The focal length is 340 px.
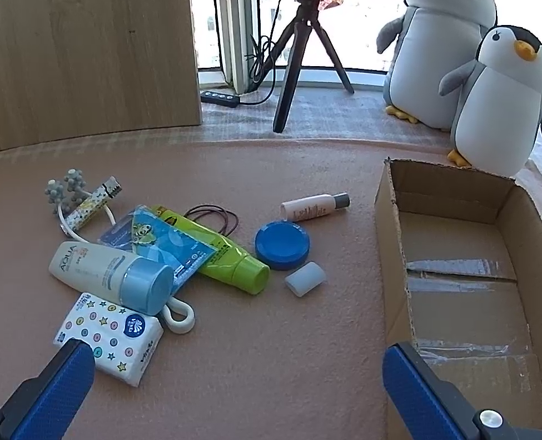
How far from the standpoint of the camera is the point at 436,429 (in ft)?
0.23

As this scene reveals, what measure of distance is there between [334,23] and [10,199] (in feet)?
1.93

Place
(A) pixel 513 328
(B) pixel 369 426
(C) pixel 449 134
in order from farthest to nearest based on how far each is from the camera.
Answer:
1. (C) pixel 449 134
2. (A) pixel 513 328
3. (B) pixel 369 426

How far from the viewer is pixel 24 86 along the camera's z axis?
414 mm

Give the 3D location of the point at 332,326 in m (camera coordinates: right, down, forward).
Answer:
(0.050, 0.085, 0.265)

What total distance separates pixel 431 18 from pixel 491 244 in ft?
1.06

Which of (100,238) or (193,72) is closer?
(100,238)

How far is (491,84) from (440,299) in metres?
0.27

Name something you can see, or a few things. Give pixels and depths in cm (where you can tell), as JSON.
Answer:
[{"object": "star-patterned tissue pack", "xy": [110, 339], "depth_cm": 22.1}, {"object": "white AQUA tube", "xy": [102, 270], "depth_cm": 25.7}, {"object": "green tube", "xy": [230, 256], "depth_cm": 28.6}, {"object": "blue round lid", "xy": [283, 245], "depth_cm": 30.8}, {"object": "small pink bottle", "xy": [313, 207], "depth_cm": 33.7}, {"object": "open cardboard box", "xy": [535, 248]}]

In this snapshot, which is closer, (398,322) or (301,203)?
(398,322)

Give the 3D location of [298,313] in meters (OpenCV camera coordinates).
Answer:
(0.023, 0.076, 0.273)

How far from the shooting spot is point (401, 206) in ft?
1.14

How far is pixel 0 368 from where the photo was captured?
21.6cm

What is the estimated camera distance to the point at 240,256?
28.5 cm

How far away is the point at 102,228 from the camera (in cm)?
33.7

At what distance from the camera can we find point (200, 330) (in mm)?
261

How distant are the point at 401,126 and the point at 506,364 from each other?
374 millimetres

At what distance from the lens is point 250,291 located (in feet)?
0.90
